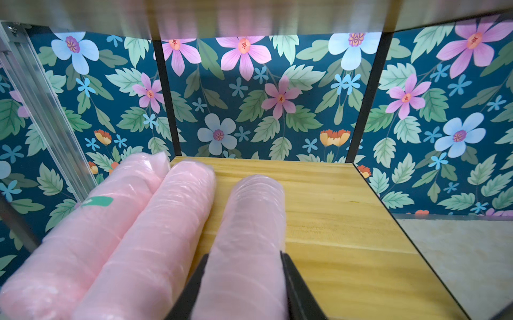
Should the hand be moved left or right to match up with the shelved pink roll located at (x=138, y=286)? Return JSON. -> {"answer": "left"}
Compute the depth of the shelved pink roll located at (x=138, y=286) in camera coordinates. Report lengths in m. Return JSON. -> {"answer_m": 0.090}
In the wrist image, what vertical offset does the mid-tier pink roll located at (x=45, y=289) have from the end effector's pointing axis, in m? Return JSON. Use signs: + is up. -> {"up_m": -0.007}
how far is the mid-tier pink roll located at (x=45, y=289) off the gripper centerline, left or right, in m? Return JSON. Count left as positive. -> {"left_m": 0.102}
